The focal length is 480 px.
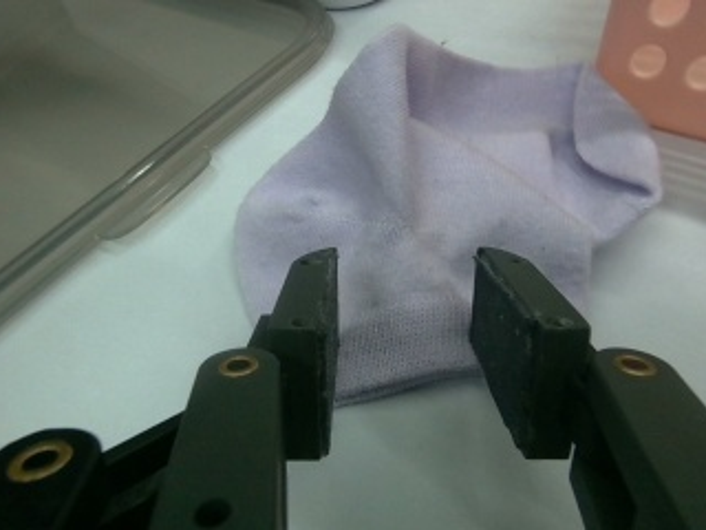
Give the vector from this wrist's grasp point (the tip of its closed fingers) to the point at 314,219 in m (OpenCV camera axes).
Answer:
(-0.022, -0.017, 0.003)

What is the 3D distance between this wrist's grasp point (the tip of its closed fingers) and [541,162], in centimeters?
5.8

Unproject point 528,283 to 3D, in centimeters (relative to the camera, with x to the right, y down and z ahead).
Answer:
(2.9, 0.3, 7.8)

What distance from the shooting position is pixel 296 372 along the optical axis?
0.227 feet

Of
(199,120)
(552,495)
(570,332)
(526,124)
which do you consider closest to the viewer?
(570,332)

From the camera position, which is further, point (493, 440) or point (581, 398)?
point (493, 440)

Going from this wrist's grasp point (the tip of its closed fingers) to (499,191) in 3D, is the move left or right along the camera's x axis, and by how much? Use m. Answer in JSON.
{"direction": "right", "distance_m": 0.020}

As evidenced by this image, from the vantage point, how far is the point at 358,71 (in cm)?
10.8

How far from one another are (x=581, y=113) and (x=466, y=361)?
0.086 metres

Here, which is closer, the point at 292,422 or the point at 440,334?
the point at 292,422

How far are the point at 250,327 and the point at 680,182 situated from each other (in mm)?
126

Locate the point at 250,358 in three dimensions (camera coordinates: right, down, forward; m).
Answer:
(-0.014, 0.013, 0.065)

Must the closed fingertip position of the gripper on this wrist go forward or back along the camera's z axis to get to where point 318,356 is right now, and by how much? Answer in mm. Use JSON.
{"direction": "back", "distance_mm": 43}

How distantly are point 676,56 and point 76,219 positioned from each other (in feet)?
0.589

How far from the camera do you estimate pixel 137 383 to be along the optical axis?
117mm

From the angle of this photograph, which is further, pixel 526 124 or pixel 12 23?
pixel 12 23

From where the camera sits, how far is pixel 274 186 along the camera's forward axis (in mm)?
124

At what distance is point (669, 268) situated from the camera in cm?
11.7

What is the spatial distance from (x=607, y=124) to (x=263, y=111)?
0.116 metres

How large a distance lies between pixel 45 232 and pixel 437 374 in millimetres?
127

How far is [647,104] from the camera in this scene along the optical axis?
0.142 metres

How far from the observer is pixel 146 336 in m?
0.125

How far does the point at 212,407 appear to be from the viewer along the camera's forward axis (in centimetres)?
5.7

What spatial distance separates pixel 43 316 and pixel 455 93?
0.435 feet

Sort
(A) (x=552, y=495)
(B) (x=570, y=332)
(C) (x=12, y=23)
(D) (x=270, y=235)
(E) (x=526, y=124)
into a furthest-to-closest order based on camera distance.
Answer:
(C) (x=12, y=23) → (E) (x=526, y=124) → (D) (x=270, y=235) → (A) (x=552, y=495) → (B) (x=570, y=332)

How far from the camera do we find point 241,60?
0.649ft

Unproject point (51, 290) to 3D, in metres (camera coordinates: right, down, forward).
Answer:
(-0.085, 0.007, 0.138)
